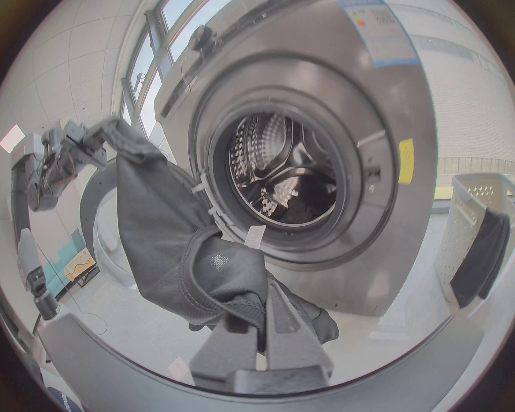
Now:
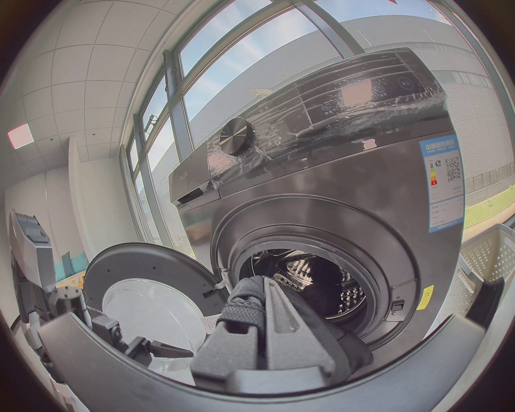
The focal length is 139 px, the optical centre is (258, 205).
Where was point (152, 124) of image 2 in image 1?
[141, 82]
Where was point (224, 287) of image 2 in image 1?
[202, 190]
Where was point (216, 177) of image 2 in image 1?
[186, 73]
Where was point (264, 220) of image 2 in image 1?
[225, 95]
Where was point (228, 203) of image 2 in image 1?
[197, 93]
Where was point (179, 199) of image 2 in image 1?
[162, 113]
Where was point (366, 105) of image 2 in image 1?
out of view
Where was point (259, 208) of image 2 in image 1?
[219, 84]
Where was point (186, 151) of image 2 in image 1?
hidden
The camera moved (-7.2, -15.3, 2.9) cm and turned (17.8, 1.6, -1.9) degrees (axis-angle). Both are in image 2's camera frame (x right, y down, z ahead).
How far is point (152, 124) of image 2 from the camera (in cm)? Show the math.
Same point in image 1: (141, 82)
Lens distortion: too large to triangulate
Depth by eye ≈ 155.1 cm
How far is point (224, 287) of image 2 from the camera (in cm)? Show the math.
Same point in image 1: (202, 190)
Lens distortion: too large to triangulate
Depth by eye ≈ 34.4 cm
